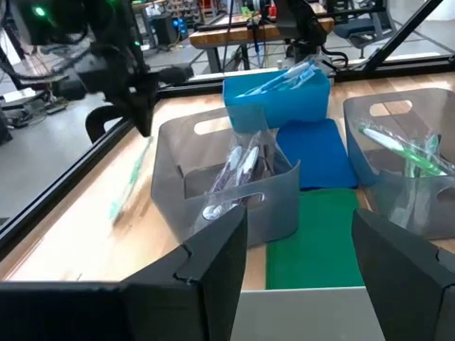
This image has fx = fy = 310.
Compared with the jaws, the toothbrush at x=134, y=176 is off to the left.
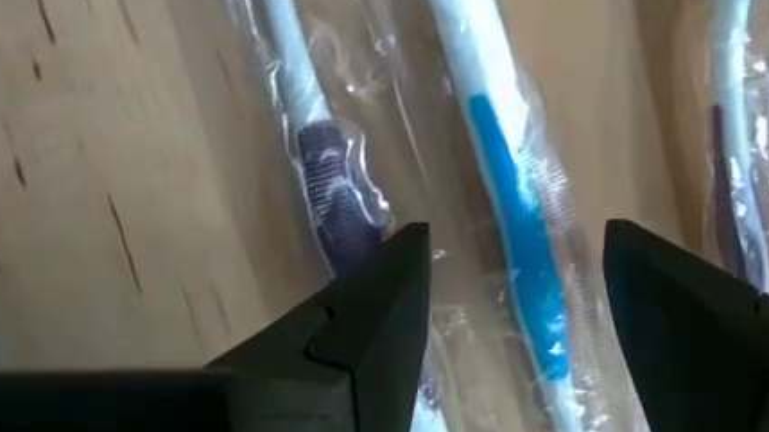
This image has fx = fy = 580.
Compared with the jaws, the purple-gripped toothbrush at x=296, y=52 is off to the left.
